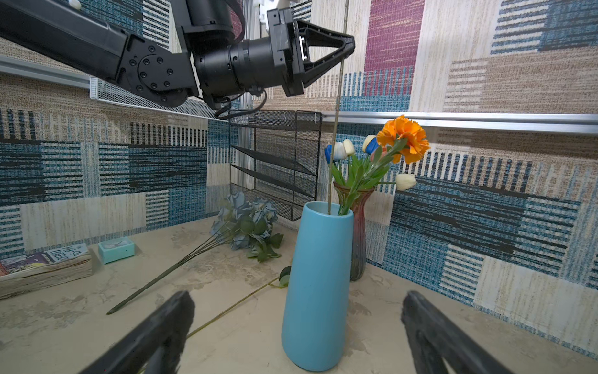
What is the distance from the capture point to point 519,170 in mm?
455

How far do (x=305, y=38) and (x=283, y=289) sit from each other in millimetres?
439

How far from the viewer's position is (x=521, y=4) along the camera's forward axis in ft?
1.367

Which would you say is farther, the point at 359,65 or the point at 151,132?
the point at 151,132

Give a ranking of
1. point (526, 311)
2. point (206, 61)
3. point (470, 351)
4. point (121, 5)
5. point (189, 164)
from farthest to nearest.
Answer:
point (189, 164) > point (121, 5) > point (526, 311) > point (206, 61) > point (470, 351)

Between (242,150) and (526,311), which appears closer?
(526,311)

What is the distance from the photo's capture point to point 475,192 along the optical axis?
0.504 meters

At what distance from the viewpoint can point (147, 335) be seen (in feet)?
0.230

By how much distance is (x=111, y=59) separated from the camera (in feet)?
0.750

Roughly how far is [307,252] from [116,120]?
0.676 meters

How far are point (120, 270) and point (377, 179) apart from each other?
0.599 m

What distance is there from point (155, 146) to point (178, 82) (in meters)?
0.565

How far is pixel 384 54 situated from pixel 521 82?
29.1 cm

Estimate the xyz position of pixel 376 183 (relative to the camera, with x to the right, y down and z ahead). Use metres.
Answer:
(0.181, -0.008, 0.511)

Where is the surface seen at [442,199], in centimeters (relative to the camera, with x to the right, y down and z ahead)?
(35.6, 2.9, 54.6)

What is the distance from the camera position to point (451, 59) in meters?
0.493

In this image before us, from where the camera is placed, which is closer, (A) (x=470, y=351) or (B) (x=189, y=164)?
(A) (x=470, y=351)

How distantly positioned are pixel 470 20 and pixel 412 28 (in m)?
0.116

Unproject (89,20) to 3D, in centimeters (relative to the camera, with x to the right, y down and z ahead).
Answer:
(-21.6, -16.1, 21.9)

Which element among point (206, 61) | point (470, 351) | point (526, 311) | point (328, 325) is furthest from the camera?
point (526, 311)

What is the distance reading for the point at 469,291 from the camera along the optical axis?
526 mm

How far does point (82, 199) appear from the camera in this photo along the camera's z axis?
596mm

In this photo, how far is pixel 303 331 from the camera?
31.0cm
